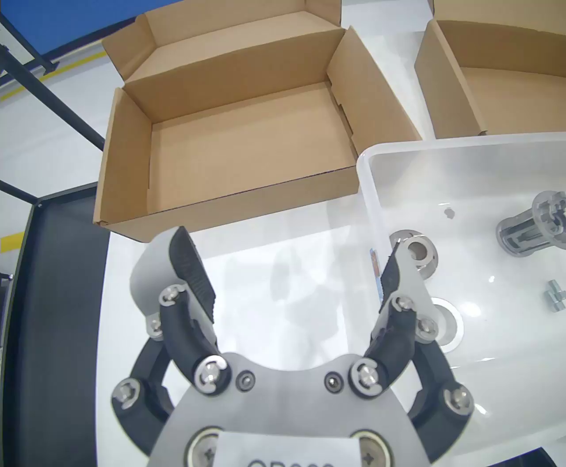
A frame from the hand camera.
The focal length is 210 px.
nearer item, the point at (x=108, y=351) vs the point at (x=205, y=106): the point at (x=108, y=351)
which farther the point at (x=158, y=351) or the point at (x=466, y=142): the point at (x=466, y=142)
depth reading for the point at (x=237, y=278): 0.240 m
